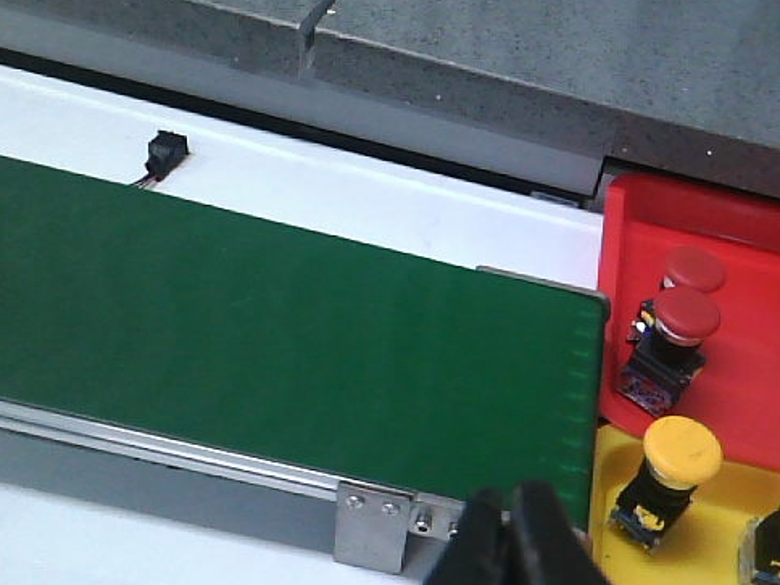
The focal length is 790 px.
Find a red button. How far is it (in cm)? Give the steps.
Pixel: (692, 266)
Endpoints: (667, 264), (725, 274)
Apparent size = √((725 − 667)² + (274 − 264)²) = 59 px
True size ≈ 3.5 cm
Distance from the camera = focal length × true size ÷ apparent size = 790 × 3.5 ÷ 59 = 46.9 cm
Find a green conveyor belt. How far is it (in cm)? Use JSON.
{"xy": [161, 315], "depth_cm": 38.3}
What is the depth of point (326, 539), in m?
0.39
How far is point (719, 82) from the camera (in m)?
0.60
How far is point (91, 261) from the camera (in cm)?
39.8
